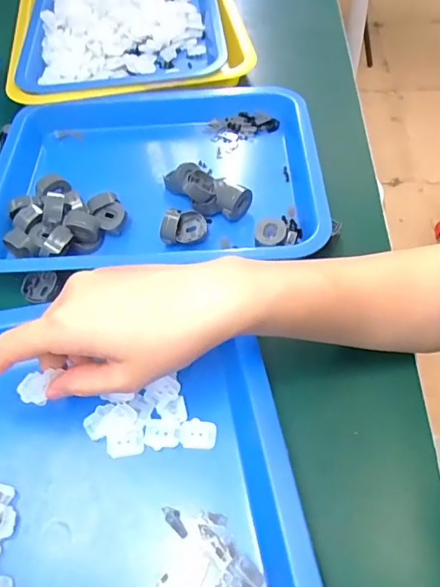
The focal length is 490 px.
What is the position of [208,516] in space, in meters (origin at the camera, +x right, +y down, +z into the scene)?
(-0.006, 0.124, 0.280)

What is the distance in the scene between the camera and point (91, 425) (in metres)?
0.308

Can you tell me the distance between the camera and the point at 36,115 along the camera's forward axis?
0.488 metres

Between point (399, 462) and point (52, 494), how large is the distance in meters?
0.207

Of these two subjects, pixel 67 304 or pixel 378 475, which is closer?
pixel 67 304

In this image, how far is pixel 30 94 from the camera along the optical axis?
497 millimetres

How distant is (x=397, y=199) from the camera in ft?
4.826

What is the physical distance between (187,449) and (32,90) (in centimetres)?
40.0

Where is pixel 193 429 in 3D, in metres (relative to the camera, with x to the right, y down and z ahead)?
(-0.016, 0.083, 0.305)

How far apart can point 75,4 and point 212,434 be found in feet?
1.926

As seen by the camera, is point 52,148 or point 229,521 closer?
point 229,521

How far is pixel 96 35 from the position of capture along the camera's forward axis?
0.588 meters

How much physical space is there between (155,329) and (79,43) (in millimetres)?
480

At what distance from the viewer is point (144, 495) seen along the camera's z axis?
0.289 meters

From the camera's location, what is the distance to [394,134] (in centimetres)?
161.2

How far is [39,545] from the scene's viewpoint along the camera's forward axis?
0.277m

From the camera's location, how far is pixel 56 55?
1.873ft

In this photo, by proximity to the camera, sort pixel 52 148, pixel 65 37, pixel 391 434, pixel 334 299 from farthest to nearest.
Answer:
pixel 65 37 → pixel 52 148 → pixel 391 434 → pixel 334 299

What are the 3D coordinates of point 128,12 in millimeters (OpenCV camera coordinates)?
(-115, -352, 606)

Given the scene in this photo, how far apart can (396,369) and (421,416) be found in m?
0.032

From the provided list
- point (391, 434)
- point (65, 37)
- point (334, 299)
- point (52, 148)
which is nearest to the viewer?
point (334, 299)

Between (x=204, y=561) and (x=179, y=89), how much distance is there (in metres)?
0.420

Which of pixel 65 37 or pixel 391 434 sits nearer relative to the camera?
pixel 391 434
